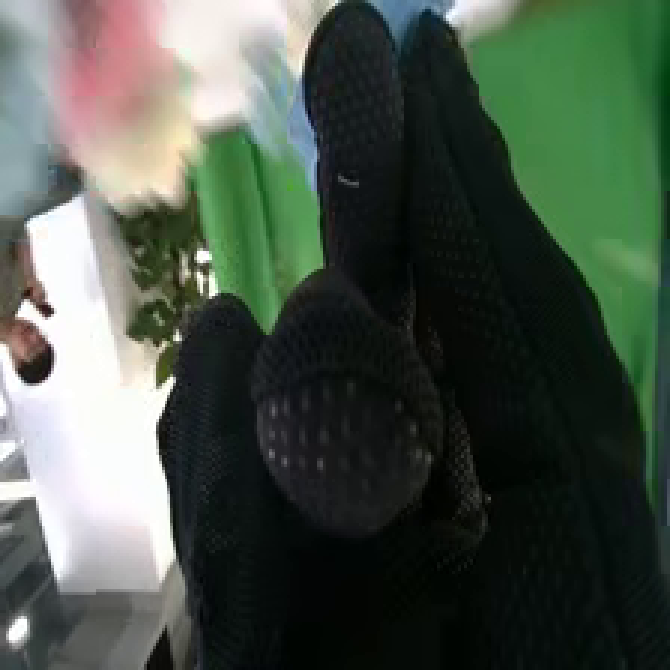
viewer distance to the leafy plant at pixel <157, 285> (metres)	2.7
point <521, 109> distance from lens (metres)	1.0
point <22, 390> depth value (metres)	2.6
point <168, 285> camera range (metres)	2.7
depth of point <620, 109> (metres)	1.0
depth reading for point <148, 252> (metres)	2.6
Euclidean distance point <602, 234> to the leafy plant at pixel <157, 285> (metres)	2.8
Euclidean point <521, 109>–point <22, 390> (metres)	3.5
